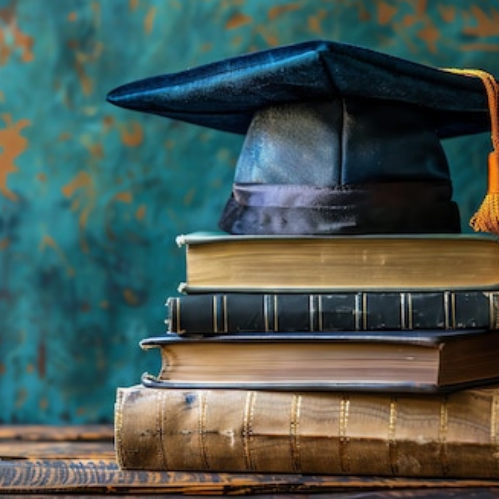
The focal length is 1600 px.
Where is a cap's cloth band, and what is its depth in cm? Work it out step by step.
Pixel: (341, 209)
Edges: (222, 212), (457, 206)
Span in pixels = sqrt((457 - 222)^2 + (212 - 206)^2) = 235 px
Real span: about 16.4 cm
Depth = focal length * real span / span in pixels = 1600 * 16.4 / 235 = 111.7 cm
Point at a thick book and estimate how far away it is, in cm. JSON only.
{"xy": [319, 432], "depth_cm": 107.5}
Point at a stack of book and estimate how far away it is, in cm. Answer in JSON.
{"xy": [331, 359], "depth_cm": 108.4}
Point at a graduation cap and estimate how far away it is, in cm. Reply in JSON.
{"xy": [368, 147], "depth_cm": 111.1}
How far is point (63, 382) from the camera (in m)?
1.43
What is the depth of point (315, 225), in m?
1.11
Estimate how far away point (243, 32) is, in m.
1.44
